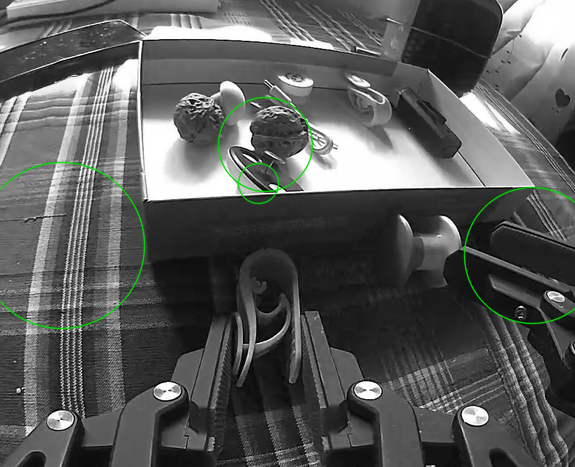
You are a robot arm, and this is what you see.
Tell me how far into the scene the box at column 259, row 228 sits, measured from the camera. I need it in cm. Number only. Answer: 13.9
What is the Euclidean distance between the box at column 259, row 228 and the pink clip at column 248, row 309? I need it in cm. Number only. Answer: 3.5
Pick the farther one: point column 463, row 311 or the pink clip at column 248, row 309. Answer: point column 463, row 311
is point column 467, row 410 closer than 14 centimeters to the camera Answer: Yes.
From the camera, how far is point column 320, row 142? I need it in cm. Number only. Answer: 21.4
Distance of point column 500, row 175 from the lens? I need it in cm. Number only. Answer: 22.6
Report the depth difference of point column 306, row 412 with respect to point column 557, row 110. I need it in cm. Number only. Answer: -59.2
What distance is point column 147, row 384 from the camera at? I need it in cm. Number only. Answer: 10.7
